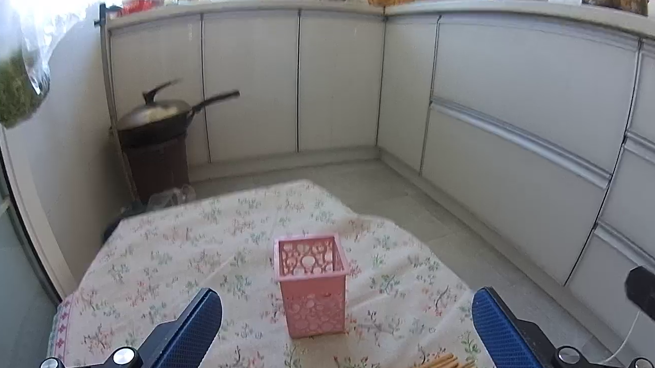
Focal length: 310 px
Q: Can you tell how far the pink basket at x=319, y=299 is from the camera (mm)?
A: ~325 millimetres
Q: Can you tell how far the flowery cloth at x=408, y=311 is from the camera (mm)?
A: ~395 millimetres
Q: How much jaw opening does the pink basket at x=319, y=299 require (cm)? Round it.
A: ~7 centimetres
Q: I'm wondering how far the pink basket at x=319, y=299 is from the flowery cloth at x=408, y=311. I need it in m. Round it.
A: ~0.14 metres
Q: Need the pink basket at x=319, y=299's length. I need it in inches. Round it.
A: ~5 inches
